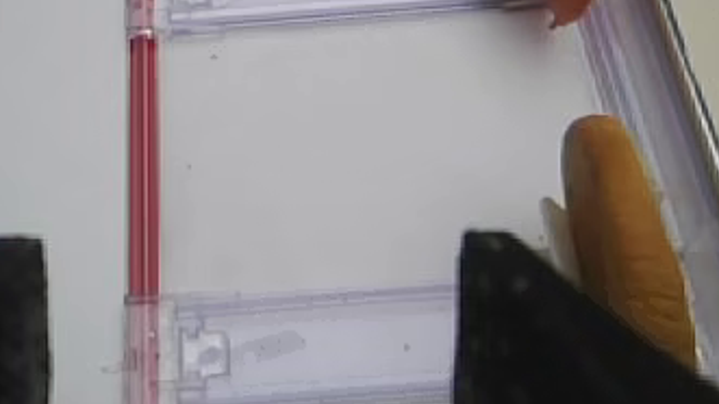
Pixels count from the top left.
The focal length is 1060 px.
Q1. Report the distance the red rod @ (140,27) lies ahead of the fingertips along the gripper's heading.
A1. About 27.6 centimetres

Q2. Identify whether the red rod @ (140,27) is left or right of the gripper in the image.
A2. Left

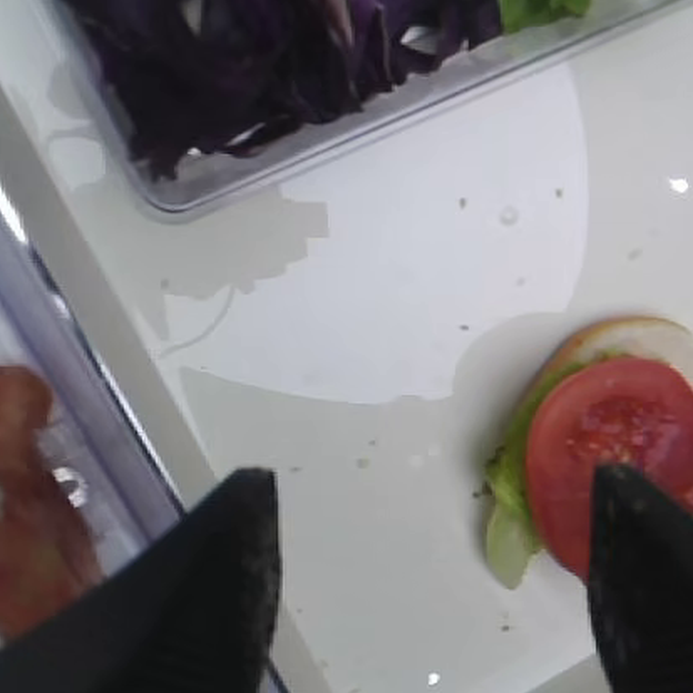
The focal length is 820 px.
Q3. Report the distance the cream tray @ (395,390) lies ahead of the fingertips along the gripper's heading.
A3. About 13.5 centimetres

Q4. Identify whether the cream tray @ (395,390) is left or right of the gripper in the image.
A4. Left

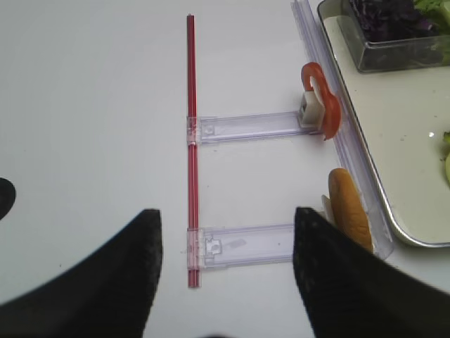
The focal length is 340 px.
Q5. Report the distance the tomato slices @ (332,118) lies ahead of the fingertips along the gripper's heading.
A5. About 23.3 centimetres

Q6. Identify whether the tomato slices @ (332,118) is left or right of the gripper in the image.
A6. Right

